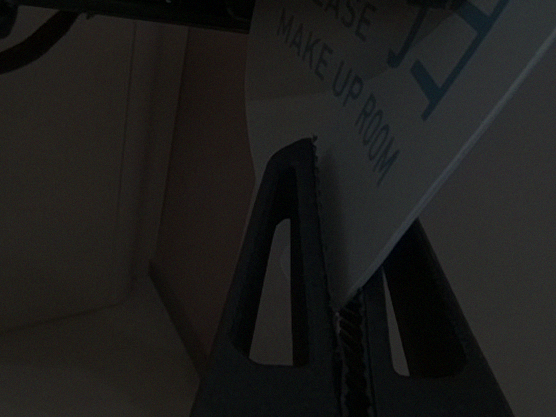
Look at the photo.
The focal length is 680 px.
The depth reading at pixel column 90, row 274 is 1.16 m.
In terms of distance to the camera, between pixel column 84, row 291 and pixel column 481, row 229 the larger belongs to pixel column 84, row 291.
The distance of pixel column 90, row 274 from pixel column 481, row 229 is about 0.78 m.
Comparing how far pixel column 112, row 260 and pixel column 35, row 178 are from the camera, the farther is pixel column 112, row 260.
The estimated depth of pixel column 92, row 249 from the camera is 1.13 m.
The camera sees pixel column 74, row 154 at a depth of 0.99 m.
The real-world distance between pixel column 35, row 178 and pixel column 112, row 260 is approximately 0.23 m.
